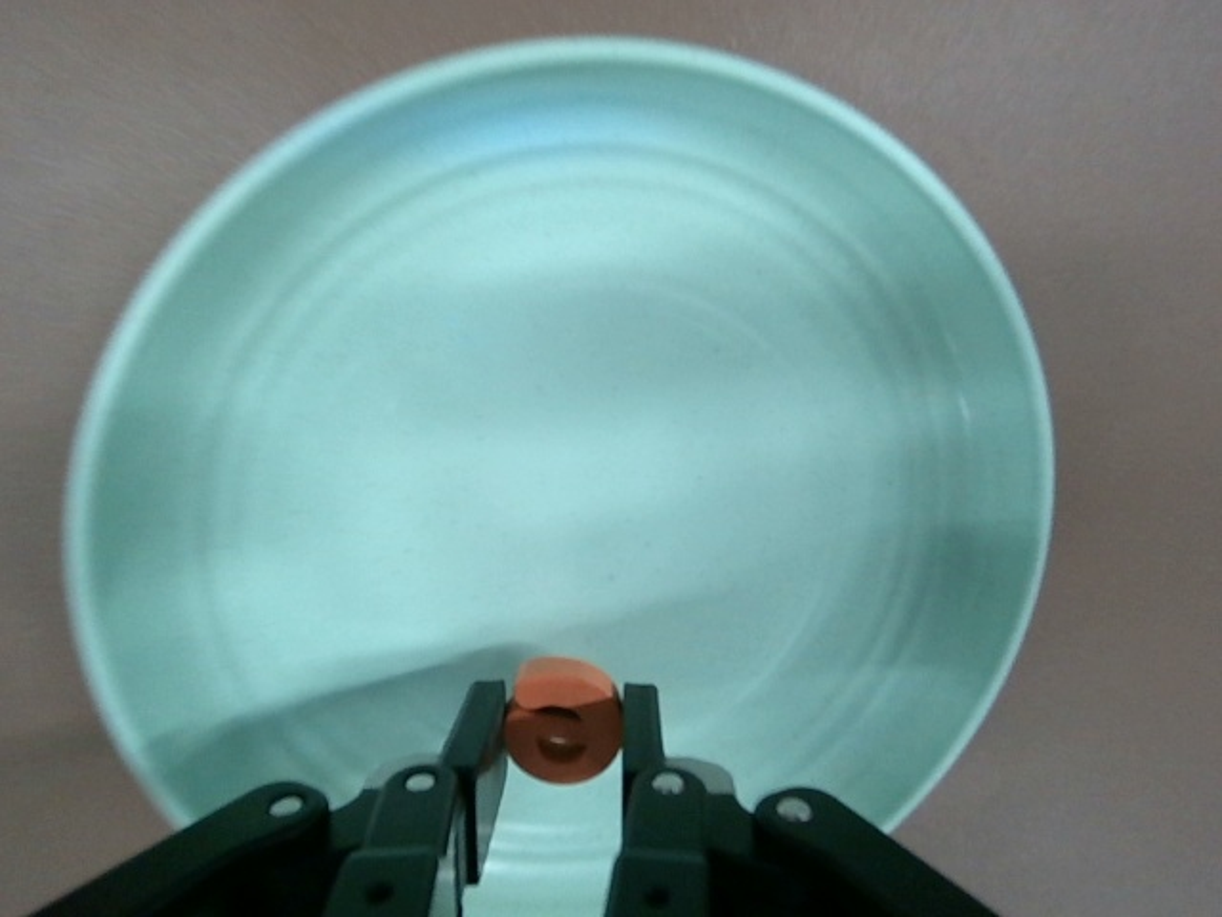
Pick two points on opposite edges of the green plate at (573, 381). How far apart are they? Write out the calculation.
True size ≈ 19.1 cm
Edges: (79, 430), (1053, 437)
Apparent size = √((1053 − 79)² + (437 − 430)²) = 974 px
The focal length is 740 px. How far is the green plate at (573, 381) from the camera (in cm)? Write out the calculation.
Distance = focal length × true size / apparent size = 740 × 19.1 / 974 = 14.5 cm
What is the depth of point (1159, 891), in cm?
24.3
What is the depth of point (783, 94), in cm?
13.6
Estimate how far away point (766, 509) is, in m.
0.176
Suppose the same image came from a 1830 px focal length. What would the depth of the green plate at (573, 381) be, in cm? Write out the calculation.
Distance = focal length × true size / apparent size = 1830 × 19.1 / 974 = 35.9 cm
